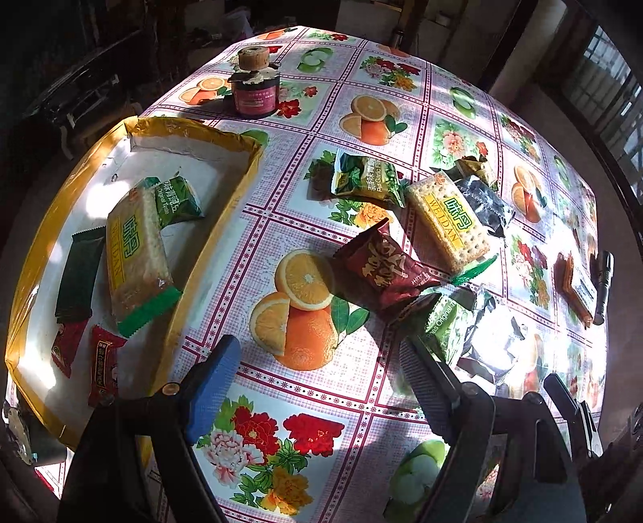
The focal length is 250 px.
<question>Tell me if the surface at column 379, row 430 is beyond 6.1 centimetres from the camera.</question>
<answer>Yep.</answer>
<question>What is the Euclidean distance between the surface at column 262, row 186 and the surface at column 379, row 430 (centimetres)?</question>
<answer>That's roughly 22.7 centimetres.</answer>
<question>From the camera, how far is the surface at column 226, row 377 (centimetres)?</question>
<answer>Close to 9.5 centimetres.</answer>
<question>From the camera, how far is the surface at column 262, row 186 (centimetres)?</question>
<answer>The depth is 21.5 centimetres.</answer>
<question>Tell me the distance from the camera to the surface at column 187, row 152. Give it in centimetres.</question>
<answer>The surface at column 187, row 152 sits about 20.8 centimetres away.</answer>
<question>Using depth, how far is the surface at column 455, row 123 from the surface at column 226, row 377 (centimetres)?</question>
<answer>Roughly 37.9 centimetres.</answer>
